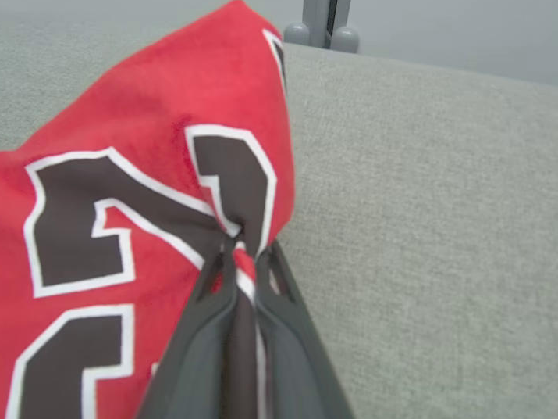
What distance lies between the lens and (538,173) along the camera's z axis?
21.0 centimetres

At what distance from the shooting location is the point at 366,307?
0.506ft

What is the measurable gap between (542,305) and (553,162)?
0.10 metres

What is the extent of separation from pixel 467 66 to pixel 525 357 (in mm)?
502

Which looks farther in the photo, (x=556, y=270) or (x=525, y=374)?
(x=556, y=270)

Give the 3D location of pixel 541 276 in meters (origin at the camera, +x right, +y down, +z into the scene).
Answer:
(0.112, 0.029, 0.168)

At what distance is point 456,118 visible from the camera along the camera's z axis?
241 mm

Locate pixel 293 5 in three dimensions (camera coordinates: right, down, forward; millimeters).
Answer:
(19, -285, 543)

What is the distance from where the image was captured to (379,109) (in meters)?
0.24

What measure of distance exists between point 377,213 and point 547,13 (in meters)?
0.46

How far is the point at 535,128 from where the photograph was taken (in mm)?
240

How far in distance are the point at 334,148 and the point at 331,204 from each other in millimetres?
42

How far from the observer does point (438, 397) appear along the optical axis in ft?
0.44

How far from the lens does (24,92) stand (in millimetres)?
238

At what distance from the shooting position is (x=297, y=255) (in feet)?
0.55

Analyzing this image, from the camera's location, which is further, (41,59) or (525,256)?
(41,59)

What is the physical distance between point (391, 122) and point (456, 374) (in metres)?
0.14

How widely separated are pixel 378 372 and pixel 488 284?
0.06 m

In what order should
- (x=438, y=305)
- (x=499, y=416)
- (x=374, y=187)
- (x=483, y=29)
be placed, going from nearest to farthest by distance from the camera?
(x=499, y=416)
(x=438, y=305)
(x=374, y=187)
(x=483, y=29)

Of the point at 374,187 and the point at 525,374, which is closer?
the point at 525,374

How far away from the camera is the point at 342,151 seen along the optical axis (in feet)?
0.69

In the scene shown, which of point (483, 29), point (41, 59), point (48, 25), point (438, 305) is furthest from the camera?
point (483, 29)

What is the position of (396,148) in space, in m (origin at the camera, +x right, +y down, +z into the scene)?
(0.064, -0.033, 0.216)
